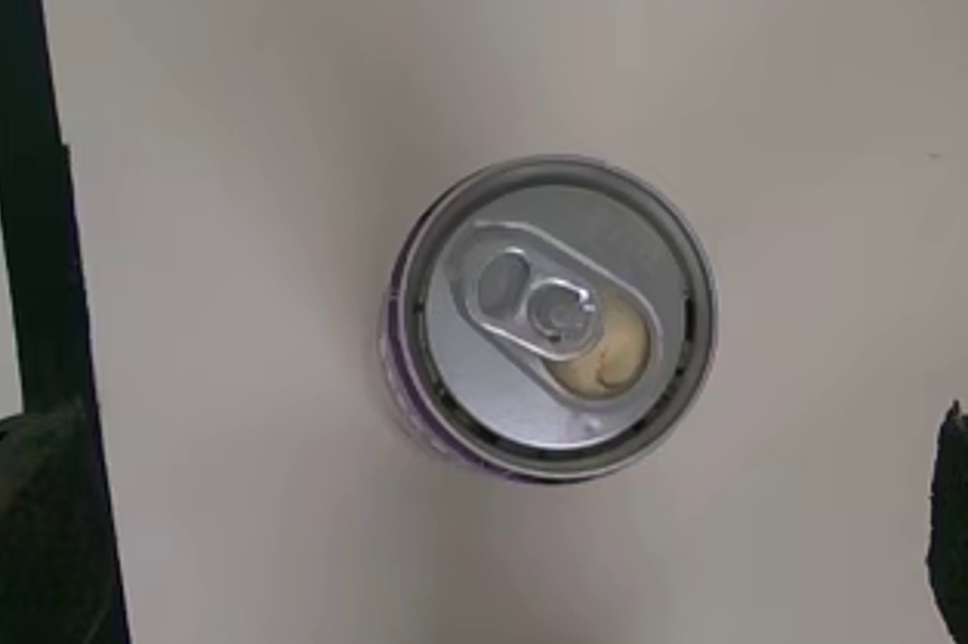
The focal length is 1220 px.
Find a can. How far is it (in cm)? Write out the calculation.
Location: (547, 334)
Edge pixels: (396, 268), (706, 371)
Size in pixels = √((706 - 396)² + (371 - 268)²) = 327 px
Real size ≈ 5.6 cm
Depth = focal length × real size / size in pixels = 1220 × 5.6 / 327 = 20.9 cm
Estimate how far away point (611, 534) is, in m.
0.356
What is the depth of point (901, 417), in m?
0.379
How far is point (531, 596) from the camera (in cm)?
35.0
